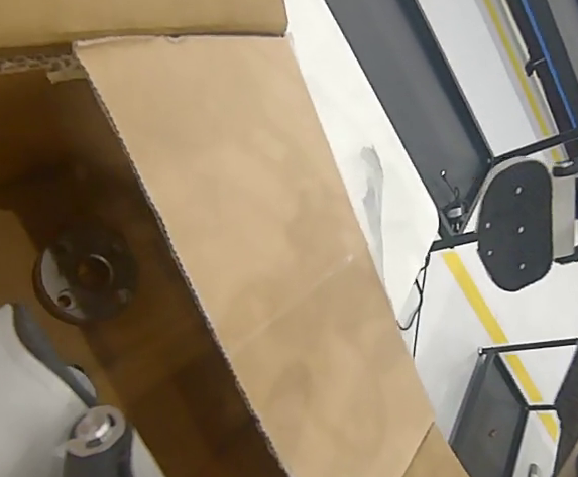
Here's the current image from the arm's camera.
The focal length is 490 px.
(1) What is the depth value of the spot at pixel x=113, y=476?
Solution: 0.075 meters
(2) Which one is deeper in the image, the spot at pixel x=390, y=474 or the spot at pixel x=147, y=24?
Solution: The spot at pixel x=390, y=474
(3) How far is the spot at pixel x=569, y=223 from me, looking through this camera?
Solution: 0.210 meters
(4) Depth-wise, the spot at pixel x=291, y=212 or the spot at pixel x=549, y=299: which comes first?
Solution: The spot at pixel x=291, y=212
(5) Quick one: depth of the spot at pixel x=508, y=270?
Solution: 0.213 meters
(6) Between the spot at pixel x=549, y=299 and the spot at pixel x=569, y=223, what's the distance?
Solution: 2.625 meters
